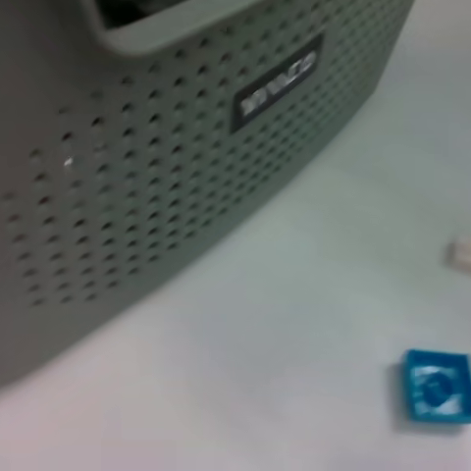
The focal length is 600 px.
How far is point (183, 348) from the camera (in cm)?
27.9
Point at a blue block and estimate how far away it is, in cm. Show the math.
Position in the image: (439, 383)
Endpoints: (442, 352), (442, 422)
Size in pixels = 422 - 352 = 70 px
Actual size ≈ 3.4 cm
Distance from the camera = focal length * actual size / size in pixels = 600 * 3.4 / 70 = 29.1 cm
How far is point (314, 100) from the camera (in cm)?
28.9
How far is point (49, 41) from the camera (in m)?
0.137
